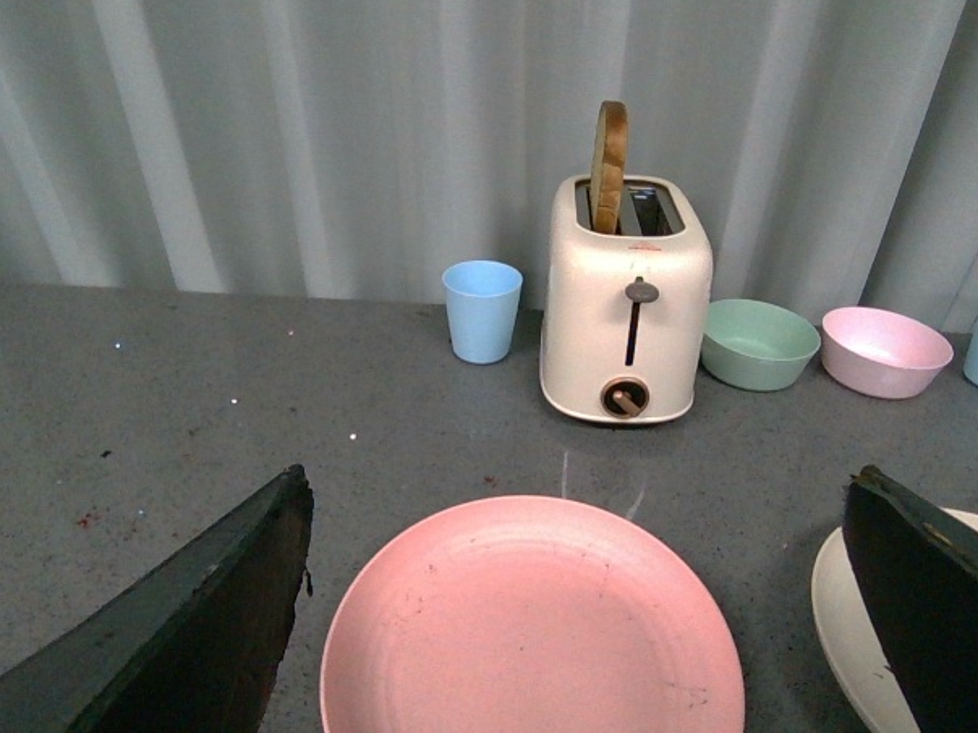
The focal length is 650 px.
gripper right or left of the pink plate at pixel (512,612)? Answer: right
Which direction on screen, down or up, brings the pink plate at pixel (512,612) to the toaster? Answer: up
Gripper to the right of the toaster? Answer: No
